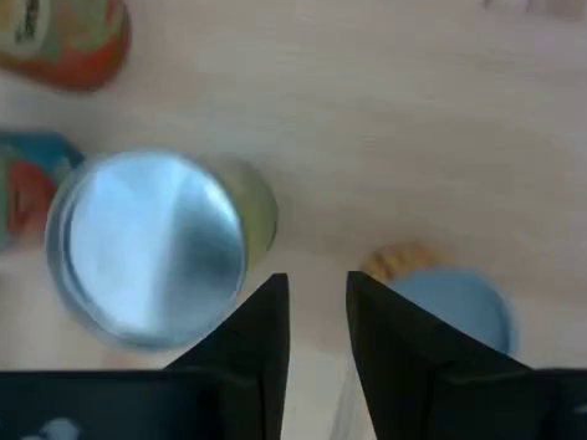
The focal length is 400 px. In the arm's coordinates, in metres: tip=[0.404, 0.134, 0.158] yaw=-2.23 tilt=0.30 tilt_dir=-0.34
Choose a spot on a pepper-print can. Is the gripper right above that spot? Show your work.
Pepper-print can: at (50, 36)
Where the gripper would land: (319, 242)
Gap right in the picture ≈ -0.111 m
Gap up in the picture ≈ 0.092 m
Picture right, in the arm's axes = (cos(yaw), sin(yaw)) = (cos(-2.23), sin(-2.23)) = (-0.612, -0.790)
Picture up, in the arm's axes = (-sin(yaw), cos(yaw)) = (0.790, -0.612)
Move = gap right × picture right + gap up × picture up = -0.111 × (-0.612, -0.790) + 0.092 × (0.790, -0.612) = (0.141, 0.031) m
New position = tip + move = (0.404, 0.134) + (0.141, 0.031) = (0.545, 0.165) m
Distance to move = √(0.141² + 0.031²) = 0.144 m
Lined up (within 0.02 m)? 0.144 ≥ 0.02, so no
